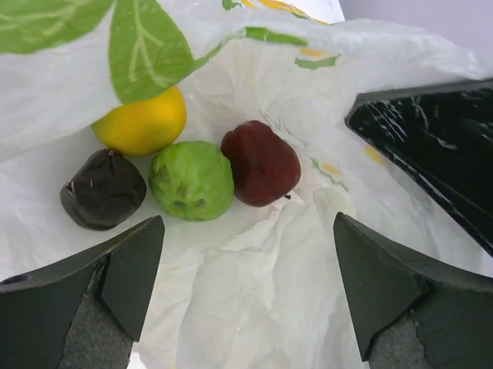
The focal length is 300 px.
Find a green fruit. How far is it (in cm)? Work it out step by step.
Pixel: (190, 174)
Endpoints: (149, 181), (233, 181)
Size in pixels = 233 − 149 = 84 px
Actual size ≈ 7.1 cm
Depth = focal length × actual size / size in pixels = 300 × 7.1 / 84 = 25.4 cm
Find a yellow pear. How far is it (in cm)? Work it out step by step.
Pixel: (137, 128)
Endpoints: (102, 142), (185, 111)
Size in pixels = √((185 − 102)² + (142 − 111)²) = 89 px
Actual size ≈ 7.0 cm
Depth = focal length × actual size / size in pixels = 300 × 7.0 / 89 = 23.6 cm
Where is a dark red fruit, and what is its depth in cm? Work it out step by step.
Pixel: (266, 168)
Endpoints: (249, 122), (274, 201)
Size in pixels = √((274 − 249)² + (201 − 122)²) = 83 px
Actual size ≈ 8.1 cm
Depth = focal length × actual size / size in pixels = 300 × 8.1 / 83 = 29.3 cm
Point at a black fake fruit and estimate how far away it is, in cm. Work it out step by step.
Pixel: (106, 190)
Endpoints: (77, 223), (131, 163)
Size in pixels = √((131 − 77)² + (223 − 163)²) = 81 px
Actual size ≈ 5.8 cm
Depth = focal length × actual size / size in pixels = 300 × 5.8 / 81 = 21.5 cm
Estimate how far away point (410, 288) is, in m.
0.079
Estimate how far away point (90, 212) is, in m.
0.209
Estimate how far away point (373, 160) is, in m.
0.120
